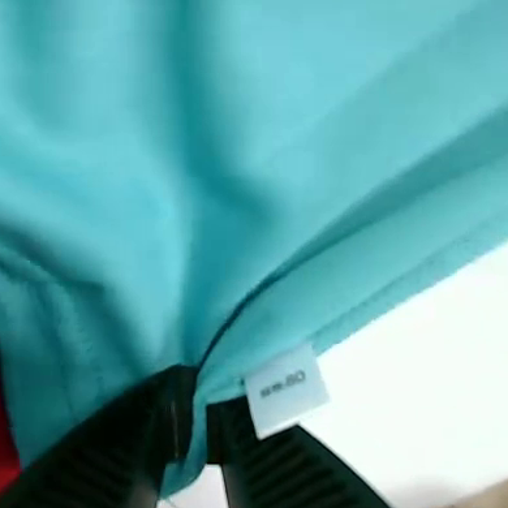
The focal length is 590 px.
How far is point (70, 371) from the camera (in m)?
0.13
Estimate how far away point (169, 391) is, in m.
0.12
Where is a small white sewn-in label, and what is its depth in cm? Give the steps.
Pixel: (280, 387)
Endpoints: (249, 407), (321, 373)
Apparent size = √((321 - 249)² + (407 - 373)²) = 80 px
Real size ≈ 1.5 cm
Distance = focal length × real size / apparent size = 590 × 1.5 / 80 = 11.1 cm
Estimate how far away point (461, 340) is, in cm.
16.9
